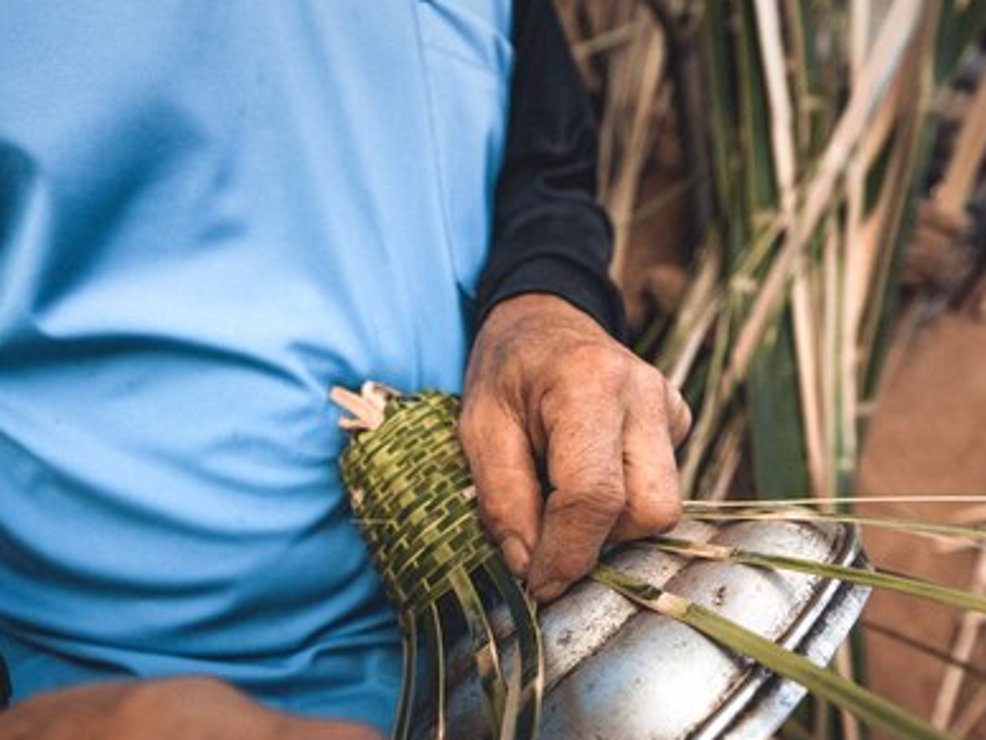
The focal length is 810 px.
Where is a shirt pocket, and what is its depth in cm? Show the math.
Pixel: (463, 125)
Edges: (456, 8), (473, 296)
Apparent size = sqrt((473 - 456)^2 + (296 - 8)^2) = 289 px
True size: about 14.3 cm
Depth = focal length * true size / apparent size = 810 * 14.3 / 289 = 40.1 cm
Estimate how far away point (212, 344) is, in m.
0.338
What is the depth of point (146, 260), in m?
0.341
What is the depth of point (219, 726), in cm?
17.7
